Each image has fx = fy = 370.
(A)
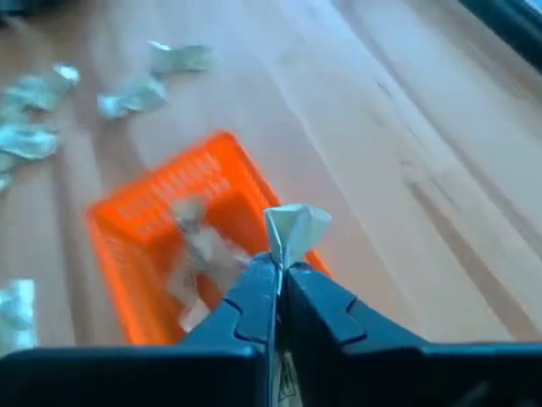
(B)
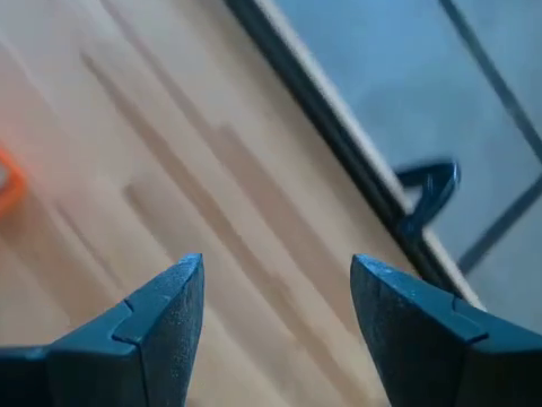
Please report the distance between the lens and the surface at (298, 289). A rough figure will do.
around 34 centimetres
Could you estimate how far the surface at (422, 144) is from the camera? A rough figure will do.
around 145 centimetres
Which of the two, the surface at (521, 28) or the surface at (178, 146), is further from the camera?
the surface at (521, 28)
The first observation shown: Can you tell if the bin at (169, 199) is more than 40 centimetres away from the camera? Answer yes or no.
no
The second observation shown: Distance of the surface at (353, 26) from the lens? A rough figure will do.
around 138 centimetres
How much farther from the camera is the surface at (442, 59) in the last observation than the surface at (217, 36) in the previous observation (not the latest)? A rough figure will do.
115 centimetres
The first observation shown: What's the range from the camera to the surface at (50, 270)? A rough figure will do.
around 27 centimetres
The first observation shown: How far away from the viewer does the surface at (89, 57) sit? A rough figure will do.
around 36 centimetres
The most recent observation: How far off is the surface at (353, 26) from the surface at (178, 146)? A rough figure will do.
around 129 centimetres
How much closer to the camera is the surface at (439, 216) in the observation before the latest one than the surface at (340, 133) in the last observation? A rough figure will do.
10 centimetres
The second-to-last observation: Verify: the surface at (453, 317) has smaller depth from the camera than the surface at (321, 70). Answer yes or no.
yes
